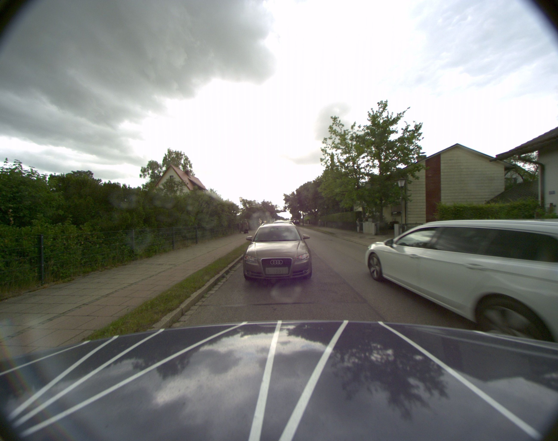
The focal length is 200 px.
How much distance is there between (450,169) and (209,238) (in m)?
23.7

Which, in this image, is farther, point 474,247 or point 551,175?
point 551,175

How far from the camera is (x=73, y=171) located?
32155mm

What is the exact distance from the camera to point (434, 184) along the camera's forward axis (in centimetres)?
1969

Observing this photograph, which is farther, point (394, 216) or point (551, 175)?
point (394, 216)

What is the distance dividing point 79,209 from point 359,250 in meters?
11.4

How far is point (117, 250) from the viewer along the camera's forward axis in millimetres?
6268

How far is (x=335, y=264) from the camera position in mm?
7182

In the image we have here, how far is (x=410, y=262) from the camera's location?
3451mm

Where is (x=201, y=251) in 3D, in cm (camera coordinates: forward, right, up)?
(975, -392, -144)

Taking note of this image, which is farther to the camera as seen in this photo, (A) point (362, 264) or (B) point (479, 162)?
(B) point (479, 162)

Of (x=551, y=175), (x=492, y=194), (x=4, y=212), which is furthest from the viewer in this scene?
(x=492, y=194)

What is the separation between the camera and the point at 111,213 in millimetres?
7435

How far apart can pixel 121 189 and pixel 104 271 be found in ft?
11.6

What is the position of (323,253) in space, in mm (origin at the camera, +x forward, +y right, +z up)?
(9499, 2107, -1495)

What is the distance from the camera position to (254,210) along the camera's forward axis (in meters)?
30.9

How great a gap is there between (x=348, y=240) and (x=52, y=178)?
1576 cm

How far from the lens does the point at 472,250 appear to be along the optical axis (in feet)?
8.21

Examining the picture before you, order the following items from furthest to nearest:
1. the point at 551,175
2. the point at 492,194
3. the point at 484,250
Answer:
the point at 492,194 > the point at 551,175 > the point at 484,250

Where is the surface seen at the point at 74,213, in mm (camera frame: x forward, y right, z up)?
(6245, -6540, 306)

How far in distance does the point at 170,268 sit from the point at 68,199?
4.61 metres

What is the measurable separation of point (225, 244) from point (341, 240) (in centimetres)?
878

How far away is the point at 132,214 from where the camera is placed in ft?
24.2
